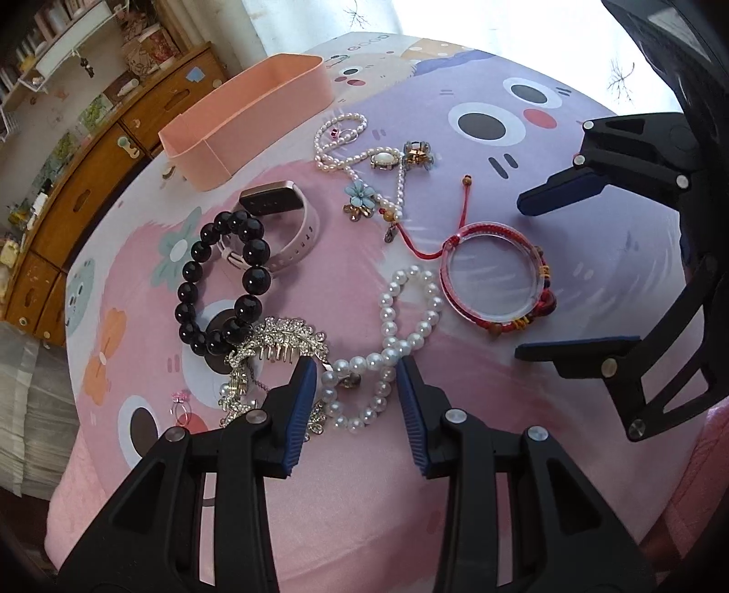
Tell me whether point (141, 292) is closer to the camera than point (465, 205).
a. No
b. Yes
a.
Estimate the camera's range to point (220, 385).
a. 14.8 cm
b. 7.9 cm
a.
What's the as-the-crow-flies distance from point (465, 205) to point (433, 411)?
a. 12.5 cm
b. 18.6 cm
a.
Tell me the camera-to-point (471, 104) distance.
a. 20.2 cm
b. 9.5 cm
a.
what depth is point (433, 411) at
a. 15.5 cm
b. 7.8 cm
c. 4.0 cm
b.
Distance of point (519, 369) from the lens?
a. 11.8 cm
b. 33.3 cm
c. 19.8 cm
a.
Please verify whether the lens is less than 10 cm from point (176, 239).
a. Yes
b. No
b.
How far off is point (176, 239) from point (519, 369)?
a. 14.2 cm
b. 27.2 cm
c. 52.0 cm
b.
